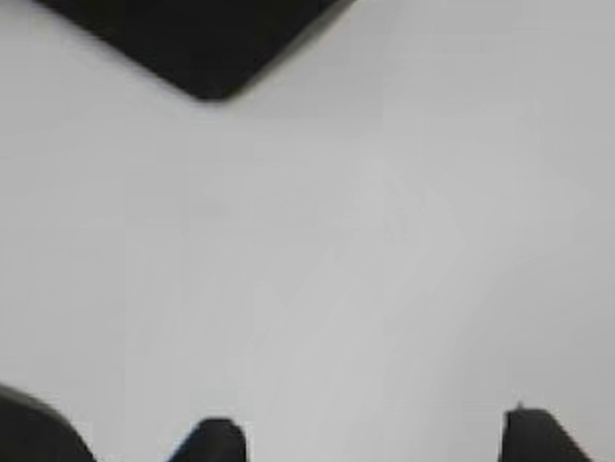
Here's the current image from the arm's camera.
Query: From this vantage point, how far off is the point at (370, 200)? Round it.
Result: In camera coordinates, the point at (370, 200) has a depth of 15 inches.
Query: From this vantage point, how far off is the point at (283, 358)? Round it.
Result: In camera coordinates, the point at (283, 358) has a depth of 14 inches.
Query: From this vantage point, how far off is the point at (107, 184)? Round it.
Result: In camera coordinates, the point at (107, 184) has a depth of 16 inches.
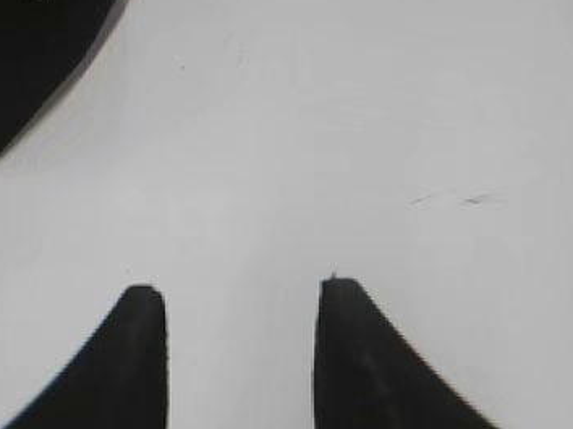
Query: From this vantage point, how far off is the point at (533, 20)? Round it.
Result: In camera coordinates, the point at (533, 20) has a depth of 19 inches.
Query: From this vantage point, how far off is the point at (109, 420)? Round it.
Result: In camera coordinates, the point at (109, 420) has a depth of 3 inches.
Query: From this vantage point, how far off is the point at (496, 342)? Round it.
Result: In camera coordinates, the point at (496, 342) has a depth of 15 inches.
